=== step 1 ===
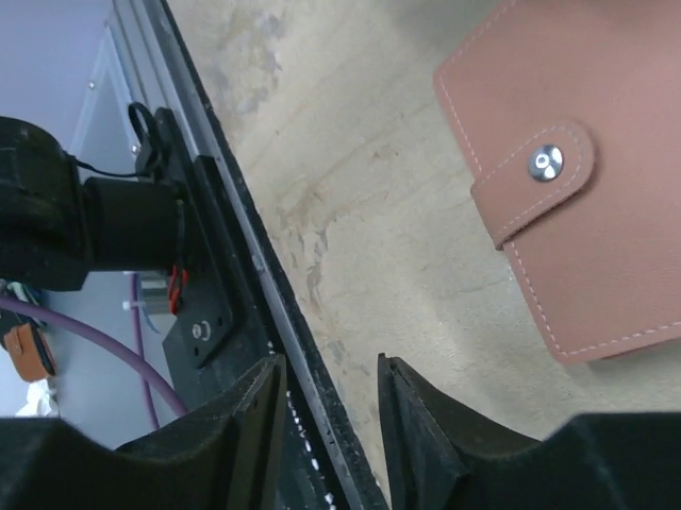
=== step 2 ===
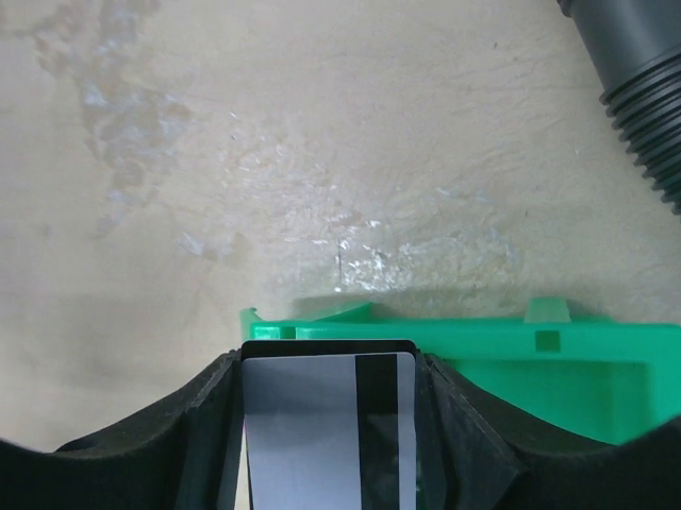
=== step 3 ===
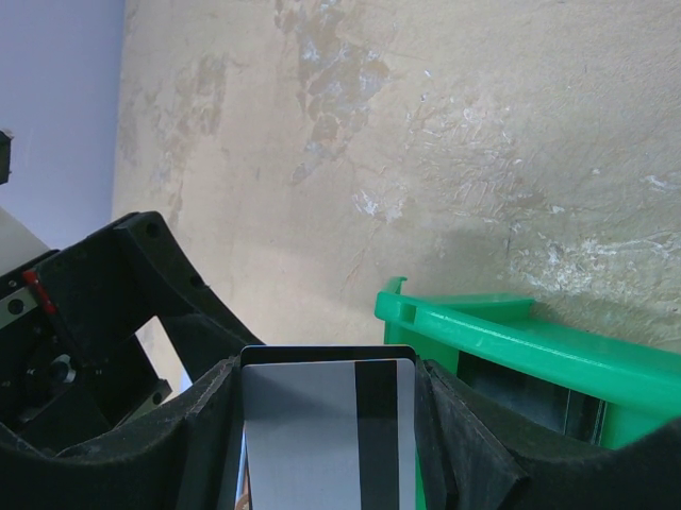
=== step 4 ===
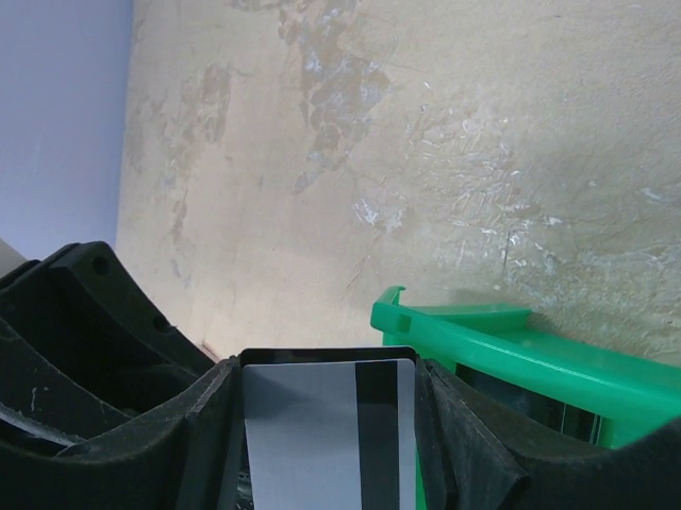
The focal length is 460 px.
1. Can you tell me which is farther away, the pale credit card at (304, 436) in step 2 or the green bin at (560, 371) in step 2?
green bin
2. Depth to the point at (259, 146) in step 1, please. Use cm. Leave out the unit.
28.1
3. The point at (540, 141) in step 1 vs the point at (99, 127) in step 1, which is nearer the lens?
point at (540, 141) in step 1
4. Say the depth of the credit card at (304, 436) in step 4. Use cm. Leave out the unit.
13.8
